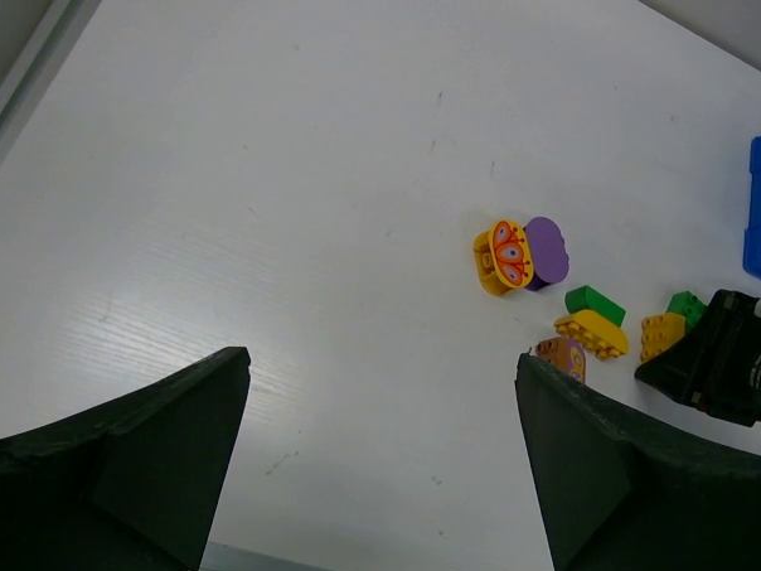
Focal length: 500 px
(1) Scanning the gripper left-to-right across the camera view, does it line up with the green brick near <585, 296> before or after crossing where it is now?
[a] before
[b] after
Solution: b
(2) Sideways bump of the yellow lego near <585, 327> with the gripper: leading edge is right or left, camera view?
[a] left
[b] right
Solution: b
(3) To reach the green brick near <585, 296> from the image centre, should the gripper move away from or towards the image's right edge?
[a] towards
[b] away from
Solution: a
